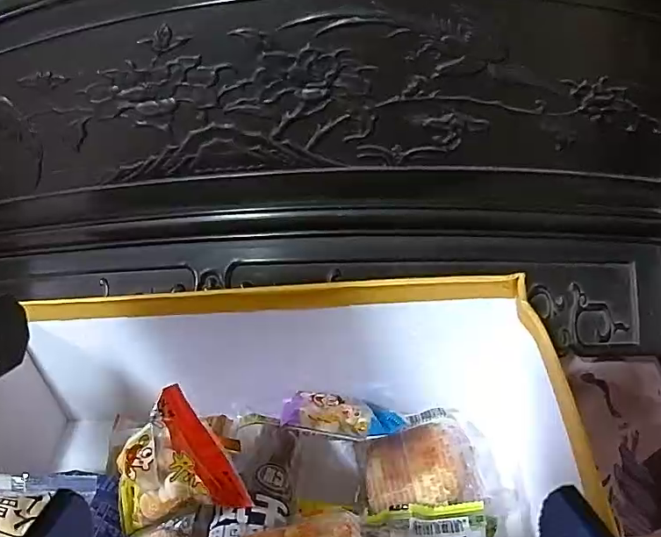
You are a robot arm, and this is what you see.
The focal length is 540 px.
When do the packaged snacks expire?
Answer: Can't tell from the photo
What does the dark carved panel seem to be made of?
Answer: Dark wood, it seems
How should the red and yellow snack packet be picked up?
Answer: Gently, without crushing the contents
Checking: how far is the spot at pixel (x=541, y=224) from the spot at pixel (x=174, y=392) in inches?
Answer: about 9.5 inches
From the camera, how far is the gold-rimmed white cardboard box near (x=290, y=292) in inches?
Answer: about 11.3 inches
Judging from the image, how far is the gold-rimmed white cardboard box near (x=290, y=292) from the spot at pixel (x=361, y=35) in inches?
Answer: about 5.7 inches
